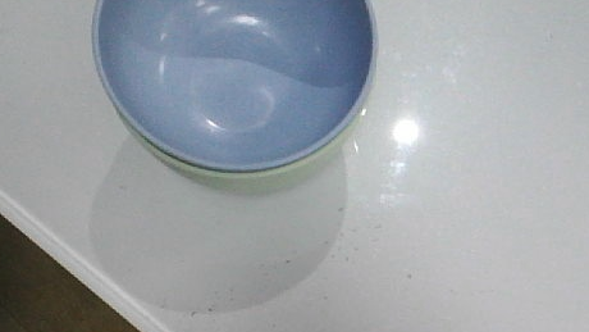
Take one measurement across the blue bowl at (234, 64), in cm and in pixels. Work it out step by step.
Real size ≈ 12.8 cm
Edge pixels: (97, 67), (373, 67)
Size in pixels = 373 − 97 = 276 px
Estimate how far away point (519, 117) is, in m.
0.374
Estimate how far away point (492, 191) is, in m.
0.356
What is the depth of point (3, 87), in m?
0.377
